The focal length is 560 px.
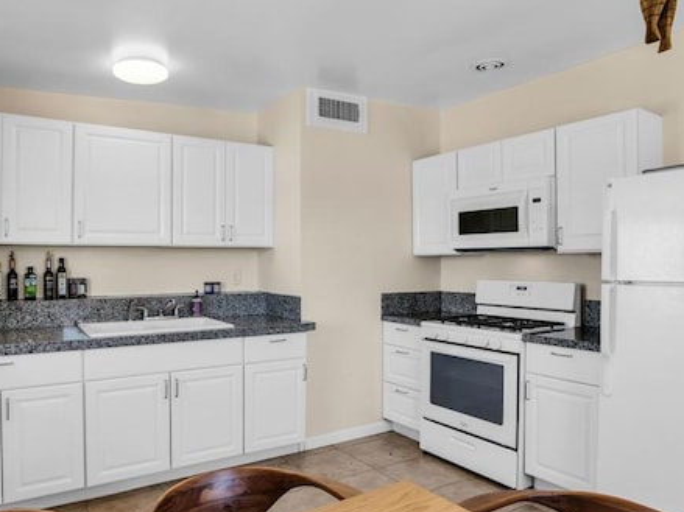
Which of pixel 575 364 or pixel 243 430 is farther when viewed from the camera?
pixel 243 430

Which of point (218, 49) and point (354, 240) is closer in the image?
point (218, 49)

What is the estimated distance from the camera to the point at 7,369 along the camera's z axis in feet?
8.80

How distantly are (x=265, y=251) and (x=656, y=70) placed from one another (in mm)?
2685

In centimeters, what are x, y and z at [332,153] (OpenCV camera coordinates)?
(-7, -71, 393)

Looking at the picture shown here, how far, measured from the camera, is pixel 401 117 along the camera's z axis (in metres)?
4.25

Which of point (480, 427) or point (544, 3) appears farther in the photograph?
point (480, 427)

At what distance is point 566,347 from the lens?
2881mm

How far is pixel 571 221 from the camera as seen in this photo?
320cm

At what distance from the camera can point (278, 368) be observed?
3.55m

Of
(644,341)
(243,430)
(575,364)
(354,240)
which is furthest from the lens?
(354,240)

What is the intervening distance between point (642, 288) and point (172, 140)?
2815 mm

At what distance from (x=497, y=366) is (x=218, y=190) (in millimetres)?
2119

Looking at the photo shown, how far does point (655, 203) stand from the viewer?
2391mm

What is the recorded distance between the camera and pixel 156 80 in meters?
3.17

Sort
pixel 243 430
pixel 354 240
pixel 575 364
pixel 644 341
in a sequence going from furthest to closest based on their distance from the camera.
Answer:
pixel 354 240
pixel 243 430
pixel 575 364
pixel 644 341

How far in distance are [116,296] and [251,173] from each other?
126cm

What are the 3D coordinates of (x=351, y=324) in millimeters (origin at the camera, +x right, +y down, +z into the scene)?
(63, 495, 4006)

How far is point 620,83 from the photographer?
326 cm

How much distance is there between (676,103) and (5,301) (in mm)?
3933

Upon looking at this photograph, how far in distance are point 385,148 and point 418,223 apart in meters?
0.61

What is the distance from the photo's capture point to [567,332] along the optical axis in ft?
10.4

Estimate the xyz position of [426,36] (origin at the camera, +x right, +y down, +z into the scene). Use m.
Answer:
(0.44, -1.15, 3.01)
